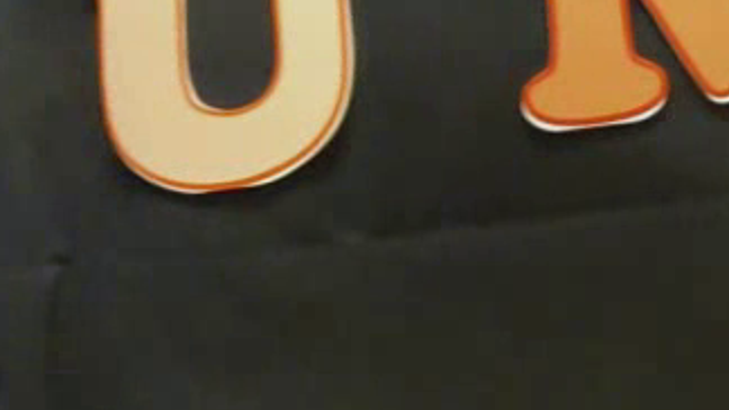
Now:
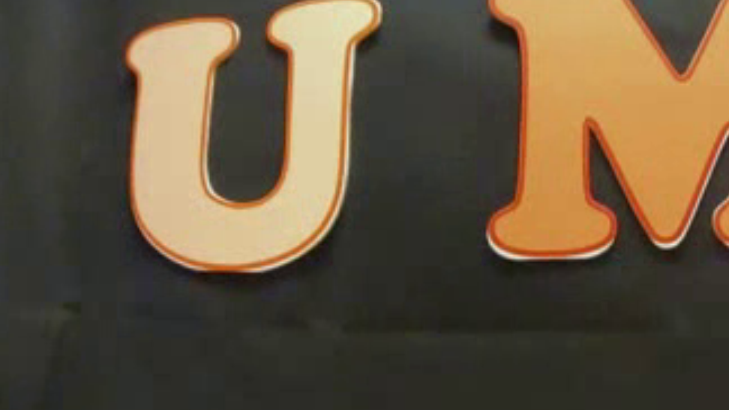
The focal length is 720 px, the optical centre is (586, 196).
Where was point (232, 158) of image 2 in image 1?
[217, 60]
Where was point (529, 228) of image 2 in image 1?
[569, 93]
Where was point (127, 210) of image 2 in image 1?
[105, 139]
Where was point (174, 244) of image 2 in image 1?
[164, 168]
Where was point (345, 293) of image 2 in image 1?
[368, 195]
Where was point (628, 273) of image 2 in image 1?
[684, 135]
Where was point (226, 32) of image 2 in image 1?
out of view
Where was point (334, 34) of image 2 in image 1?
out of view
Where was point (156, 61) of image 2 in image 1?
out of view
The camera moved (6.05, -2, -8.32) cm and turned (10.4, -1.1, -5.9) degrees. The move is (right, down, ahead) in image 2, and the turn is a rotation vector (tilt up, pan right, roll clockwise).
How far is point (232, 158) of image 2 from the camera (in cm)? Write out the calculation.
Match in image 1: (217, 60)
Lens distortion: too large to triangulate
Depth by eye ≈ 74.5 cm
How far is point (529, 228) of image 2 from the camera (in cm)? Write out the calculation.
Match in image 1: (569, 93)
Lens distortion: too large to triangulate
Depth by eye ≈ 73.4 cm
